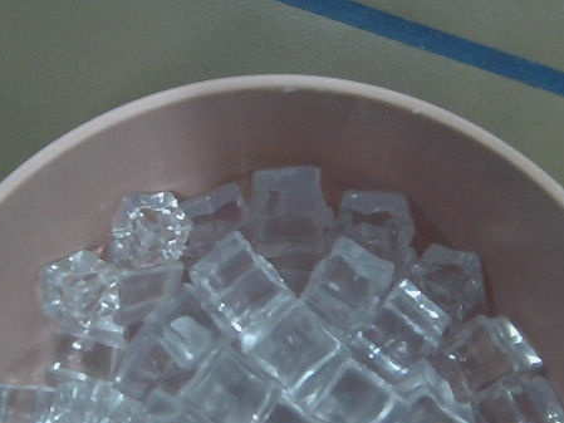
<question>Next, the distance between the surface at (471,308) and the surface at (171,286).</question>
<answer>About 9.9 centimeters.</answer>
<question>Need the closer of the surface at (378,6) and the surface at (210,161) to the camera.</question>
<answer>The surface at (210,161).</answer>
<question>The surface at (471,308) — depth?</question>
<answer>About 19.4 centimeters.</answer>
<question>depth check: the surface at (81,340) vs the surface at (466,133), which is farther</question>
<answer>The surface at (81,340).</answer>
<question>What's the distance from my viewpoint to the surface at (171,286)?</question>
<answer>About 18.9 centimeters.</answer>
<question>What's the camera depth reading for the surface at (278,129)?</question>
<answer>About 16.8 centimeters.</answer>
